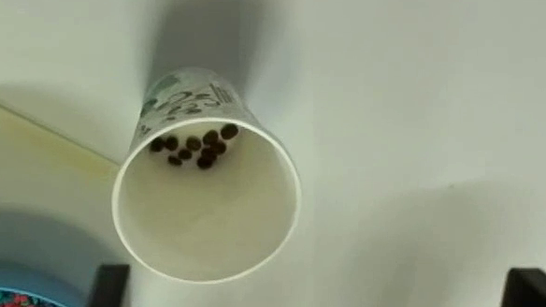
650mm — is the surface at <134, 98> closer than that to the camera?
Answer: Yes
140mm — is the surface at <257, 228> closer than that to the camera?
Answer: No
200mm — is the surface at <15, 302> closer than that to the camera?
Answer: No
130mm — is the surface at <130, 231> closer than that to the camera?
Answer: No
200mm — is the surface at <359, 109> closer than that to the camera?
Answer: No
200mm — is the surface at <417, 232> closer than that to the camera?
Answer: No
